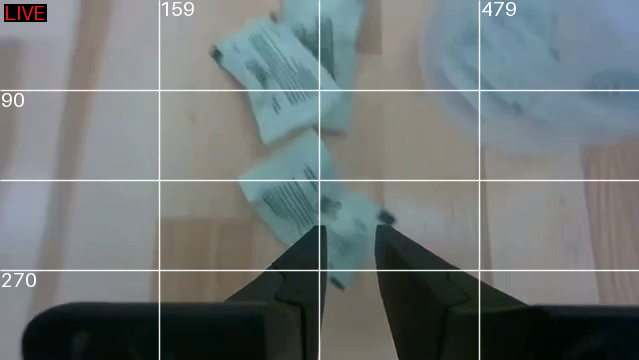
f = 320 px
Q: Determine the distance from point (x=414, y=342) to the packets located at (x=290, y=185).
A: roughly 7.1 cm
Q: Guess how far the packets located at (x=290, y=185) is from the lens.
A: roughly 12.5 cm
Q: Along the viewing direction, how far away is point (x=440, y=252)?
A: roughly 13.2 cm
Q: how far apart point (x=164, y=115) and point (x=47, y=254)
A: roughly 7.0 cm
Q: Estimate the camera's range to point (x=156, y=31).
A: roughly 14.4 cm
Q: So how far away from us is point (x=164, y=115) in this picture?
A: roughly 13.7 cm
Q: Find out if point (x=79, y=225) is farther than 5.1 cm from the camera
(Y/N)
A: Y
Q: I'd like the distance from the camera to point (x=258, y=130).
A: roughly 13.8 cm
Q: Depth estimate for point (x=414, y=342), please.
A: roughly 7.3 cm
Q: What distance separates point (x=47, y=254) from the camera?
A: roughly 12.5 cm
